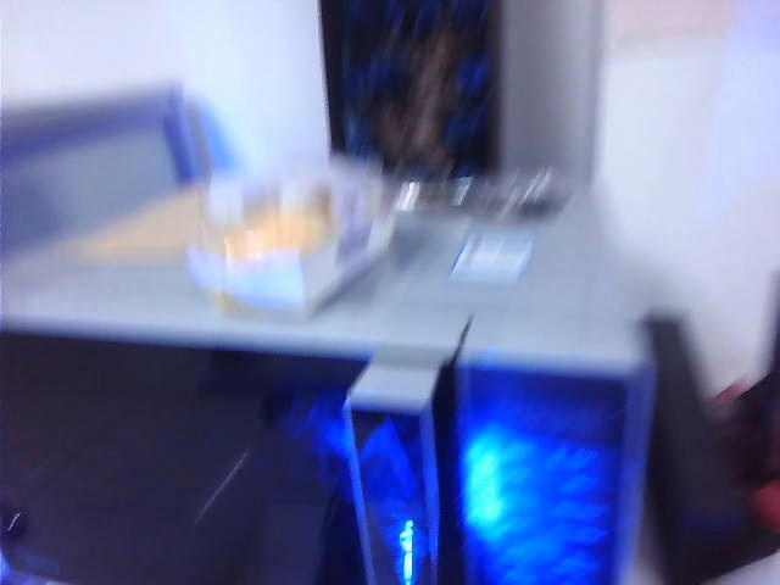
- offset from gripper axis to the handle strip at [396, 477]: Right 7 mm and down 118 mm.
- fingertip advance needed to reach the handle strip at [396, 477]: 105 mm.
